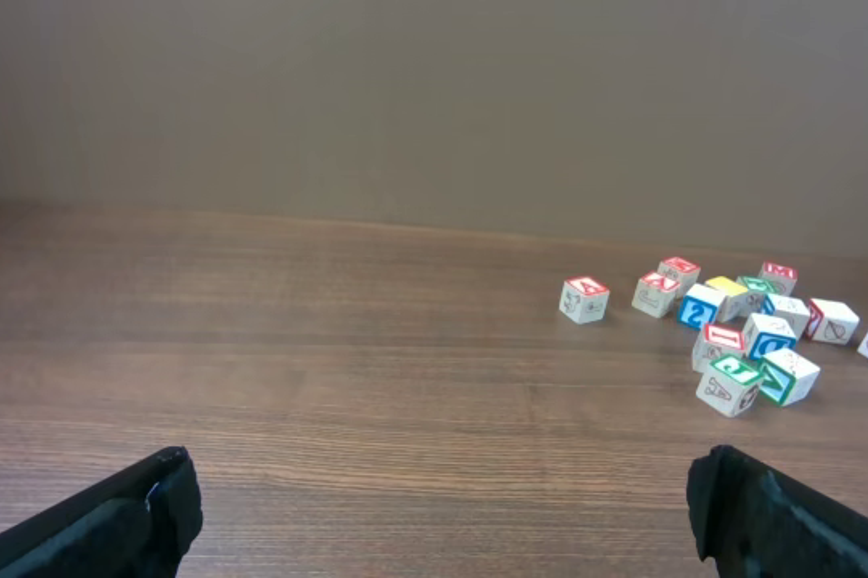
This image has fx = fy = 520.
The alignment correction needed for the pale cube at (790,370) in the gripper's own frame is 25 centimeters right and 15 centimeters down.
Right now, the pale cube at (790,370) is 38 centimeters from the gripper tips.
